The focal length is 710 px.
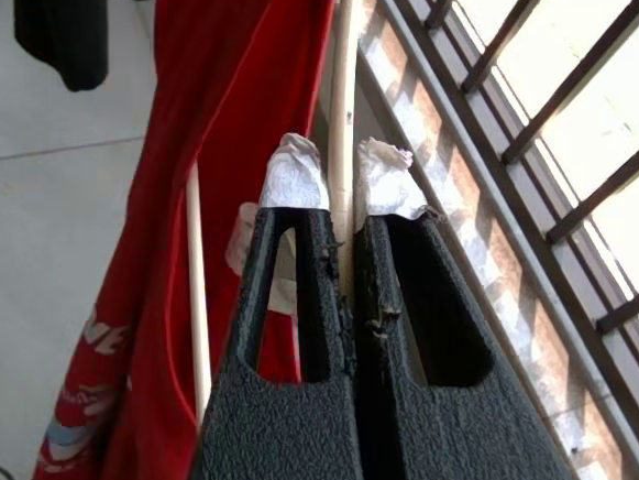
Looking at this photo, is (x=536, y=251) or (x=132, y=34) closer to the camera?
(x=536, y=251)

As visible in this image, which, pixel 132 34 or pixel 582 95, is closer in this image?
pixel 582 95

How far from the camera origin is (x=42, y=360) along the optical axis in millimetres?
1036

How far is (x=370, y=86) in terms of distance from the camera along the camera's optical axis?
114.0 centimetres

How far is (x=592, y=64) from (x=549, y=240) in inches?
9.42

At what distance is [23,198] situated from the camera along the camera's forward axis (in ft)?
3.785

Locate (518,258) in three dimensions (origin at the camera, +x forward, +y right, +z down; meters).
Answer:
(0.992, 0.271, 0.023)

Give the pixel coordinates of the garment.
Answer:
(229, 67)

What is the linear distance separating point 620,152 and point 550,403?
1.055 ft

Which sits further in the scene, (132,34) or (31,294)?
(132,34)

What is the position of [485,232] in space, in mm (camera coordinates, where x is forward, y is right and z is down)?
(1020, 234, -12)

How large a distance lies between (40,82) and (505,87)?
2.718ft

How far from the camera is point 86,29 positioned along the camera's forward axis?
59.9 cm

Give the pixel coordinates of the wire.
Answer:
(345, 34)

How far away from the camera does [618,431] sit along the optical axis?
2.929 feet

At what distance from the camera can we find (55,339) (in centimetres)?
105.8

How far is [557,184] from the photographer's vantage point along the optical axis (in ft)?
3.214

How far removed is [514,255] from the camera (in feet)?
3.275

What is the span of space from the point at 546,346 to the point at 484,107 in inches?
13.90
